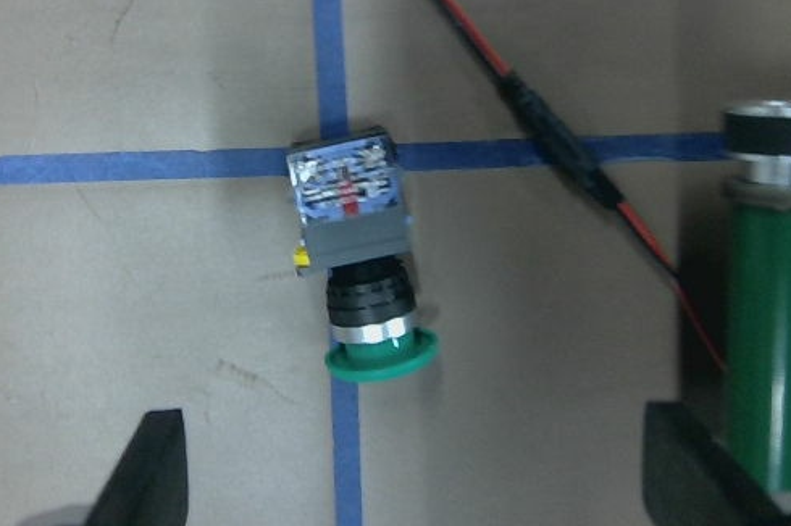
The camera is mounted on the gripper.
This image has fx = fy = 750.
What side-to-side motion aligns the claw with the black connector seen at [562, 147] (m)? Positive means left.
-0.060
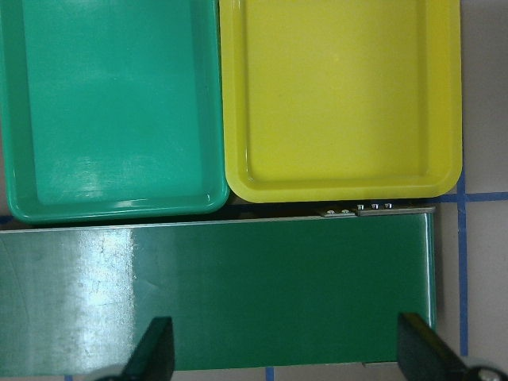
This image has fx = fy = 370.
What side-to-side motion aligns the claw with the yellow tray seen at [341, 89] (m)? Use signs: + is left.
-0.088
